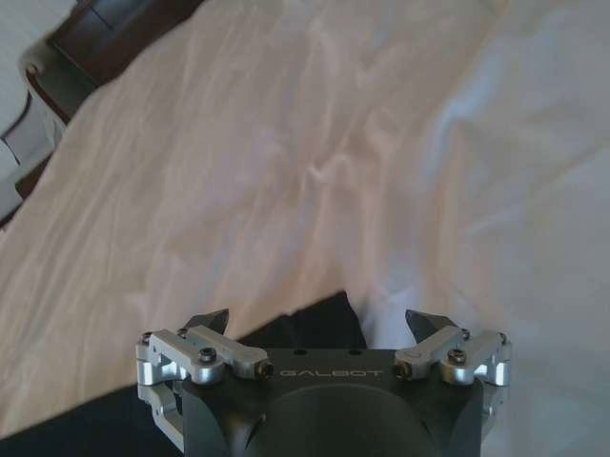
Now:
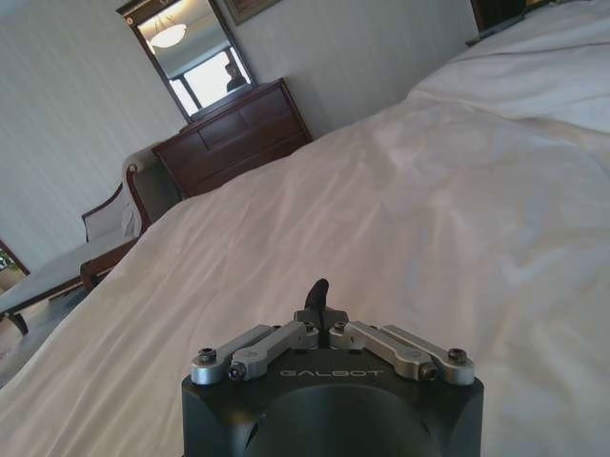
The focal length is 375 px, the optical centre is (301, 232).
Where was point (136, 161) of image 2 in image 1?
[33, 59]
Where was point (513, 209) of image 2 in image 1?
[370, 20]
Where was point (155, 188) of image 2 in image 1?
[69, 89]
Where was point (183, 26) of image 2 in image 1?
out of view
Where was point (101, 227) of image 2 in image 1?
[26, 145]
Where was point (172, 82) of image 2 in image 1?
out of view
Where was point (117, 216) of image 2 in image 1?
[39, 129]
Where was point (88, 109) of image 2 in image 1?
out of view
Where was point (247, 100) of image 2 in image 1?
out of view
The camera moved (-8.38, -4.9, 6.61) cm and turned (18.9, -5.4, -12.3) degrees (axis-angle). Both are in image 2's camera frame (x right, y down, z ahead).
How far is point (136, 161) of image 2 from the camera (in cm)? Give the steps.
Match in image 1: (33, 59)
Lens distortion: small
With the camera's turn undone = (33, 59) rotated by (-18.9, 5.4, 12.3) degrees = (130, 158)
Parallax in x = 130 - 136 = -6 px, too small to triangulate
Depth by eye ≈ 269.0 cm
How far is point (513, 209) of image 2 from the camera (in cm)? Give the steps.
Match in image 1: (370, 20)
Lens distortion: small
With the camera's turn undone = (370, 20) rotated by (-18.9, 5.4, 12.3) degrees = (425, 179)
Parallax in x = 425 - 513 = -88 px
Pixels from centre = 425 - 301 = 124 px
Depth = (focal length × move right - pixels from centre × move ahead) / parallax = (375 × (-8.38) - 124 × 6.61) / (-88) = (-3142.5 - 819.64) / (-88) = -3962.14 / (-88) = 45.0 cm
